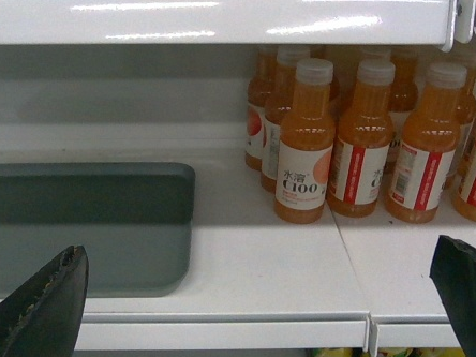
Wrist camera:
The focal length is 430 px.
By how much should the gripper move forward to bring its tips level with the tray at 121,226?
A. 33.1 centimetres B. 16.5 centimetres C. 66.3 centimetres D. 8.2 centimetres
A. 33.1 centimetres

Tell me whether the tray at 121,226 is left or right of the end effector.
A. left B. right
A. left

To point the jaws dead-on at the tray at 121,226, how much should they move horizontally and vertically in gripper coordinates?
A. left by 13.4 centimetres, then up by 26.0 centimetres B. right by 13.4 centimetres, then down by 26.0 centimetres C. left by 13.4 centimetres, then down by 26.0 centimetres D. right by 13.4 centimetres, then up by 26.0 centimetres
C. left by 13.4 centimetres, then down by 26.0 centimetres

